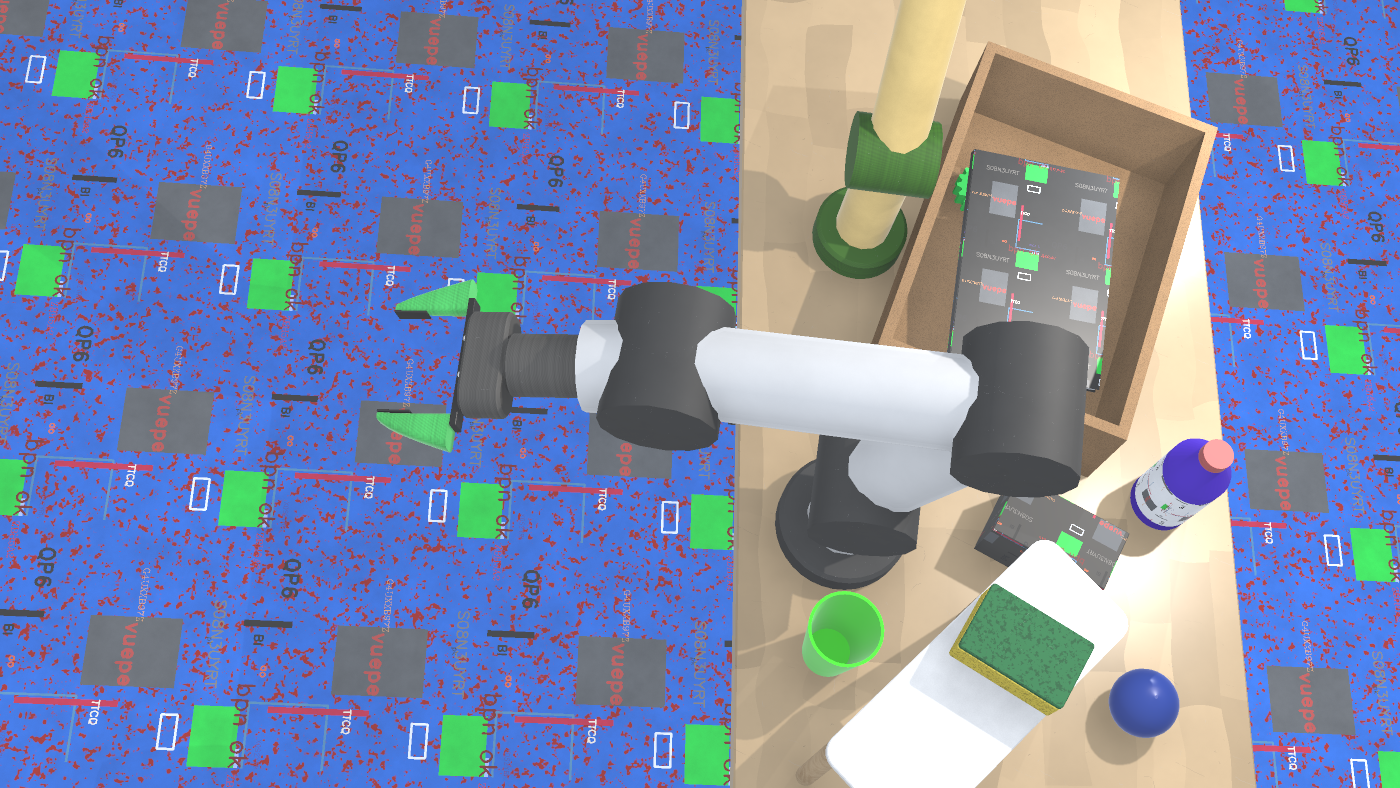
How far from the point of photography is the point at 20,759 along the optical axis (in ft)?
7.300

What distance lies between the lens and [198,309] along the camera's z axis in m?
2.480

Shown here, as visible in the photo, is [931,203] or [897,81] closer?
[897,81]

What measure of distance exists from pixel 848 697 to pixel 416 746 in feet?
2.955

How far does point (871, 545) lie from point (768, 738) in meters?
0.222

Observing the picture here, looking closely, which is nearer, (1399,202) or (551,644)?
(551,644)

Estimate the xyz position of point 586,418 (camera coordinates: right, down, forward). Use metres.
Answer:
(-0.173, 0.037, 2.481)

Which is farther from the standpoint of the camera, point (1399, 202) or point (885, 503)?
point (1399, 202)

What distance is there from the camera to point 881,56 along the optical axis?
1.858 m

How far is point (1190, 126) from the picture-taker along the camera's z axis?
1.725 m

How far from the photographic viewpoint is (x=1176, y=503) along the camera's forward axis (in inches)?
63.55

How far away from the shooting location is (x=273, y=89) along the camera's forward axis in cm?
262.5

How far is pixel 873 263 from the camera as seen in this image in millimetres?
1726

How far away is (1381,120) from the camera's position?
9.254 ft

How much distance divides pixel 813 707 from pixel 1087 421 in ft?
1.270

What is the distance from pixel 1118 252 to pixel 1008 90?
21.6cm

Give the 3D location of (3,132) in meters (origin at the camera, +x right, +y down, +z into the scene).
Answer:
(-1.092, -0.410, 2.551)
